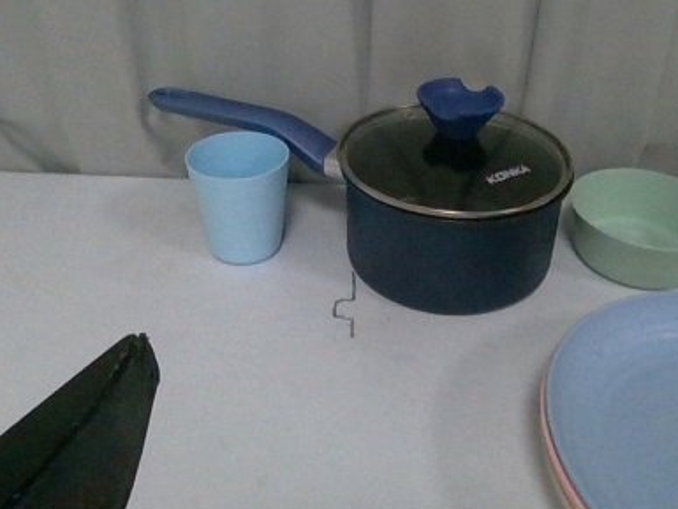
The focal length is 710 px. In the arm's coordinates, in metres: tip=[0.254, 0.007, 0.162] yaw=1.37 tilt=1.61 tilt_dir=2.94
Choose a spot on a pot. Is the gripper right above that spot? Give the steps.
Pot: at (425, 226)
Where the gripper would land: below the image
Gap right in the image ≈ 0.037 m
Gap up in the image ≈ 0.317 m
Image right, in the arm's axes = (cos(yaw), sin(yaw)) = (cos(1.37), sin(1.37)) = (0.199, 0.980)
Image up, in the arm's axes = (-sin(yaw), cos(yaw)) = (-0.980, 0.199)
Move = gap right × image right + gap up × image up = 0.037 × (0.199, 0.980) + 0.317 × (-0.980, 0.199) = (-0.303, 0.099) m
New position = tip + move = (0.254, 0.007) + (-0.303, 0.099) = (-0.049, 0.106) m
Length of the move = √((-0.303)² + 0.099²) = 0.319 m
Lined up (within 0.02 m)? 0.319 ≥ 0.02, so no
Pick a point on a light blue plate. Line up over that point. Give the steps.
Light blue plate: at (636, 407)
Where the gripper would land: below the image
Gap right in the image ≈ 0.162 m
Gap up in the image ≈ 0.229 m
Image right, in the arm's axes = (cos(yaw), sin(yaw)) = (cos(1.37), sin(1.37)) = (0.199, 0.980)
Image up, in the arm's axes = (-sin(yaw), cos(yaw)) = (-0.980, 0.199)
Move = gap right × image right + gap up × image up = 0.162 × (0.199, 0.980) + 0.229 × (-0.980, 0.199) = (-0.192, 0.204) m
New position = tip + move = (0.254, 0.007) + (-0.192, 0.204) = (0.062, 0.211) m
Length of the move = √((-0.192)² + 0.204²) = 0.280 m
Lined up before the move (within 0.02 m)? 0.280 ≥ 0.02, so no
